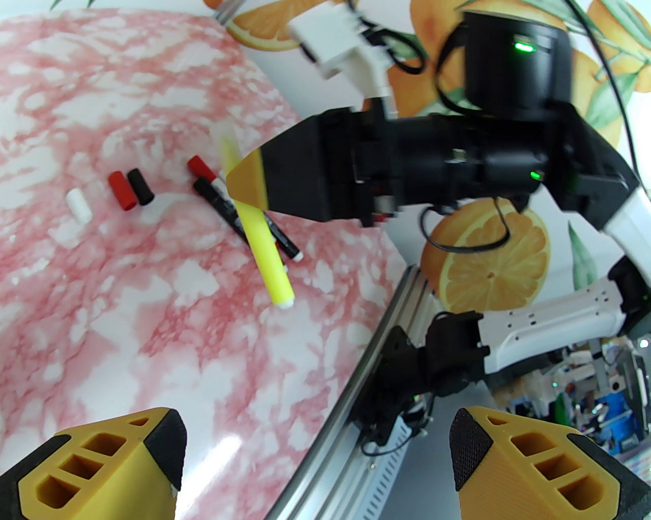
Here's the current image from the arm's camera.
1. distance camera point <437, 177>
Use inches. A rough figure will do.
about 7 inches
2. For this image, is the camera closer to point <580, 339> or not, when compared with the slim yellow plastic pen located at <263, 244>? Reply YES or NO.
NO
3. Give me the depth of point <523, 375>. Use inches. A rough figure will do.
about 26 inches
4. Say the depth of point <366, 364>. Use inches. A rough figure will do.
about 17 inches
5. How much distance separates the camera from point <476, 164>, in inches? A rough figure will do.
about 7 inches
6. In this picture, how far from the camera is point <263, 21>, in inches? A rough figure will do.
about 24 inches
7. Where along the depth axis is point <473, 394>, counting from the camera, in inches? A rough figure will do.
about 25 inches
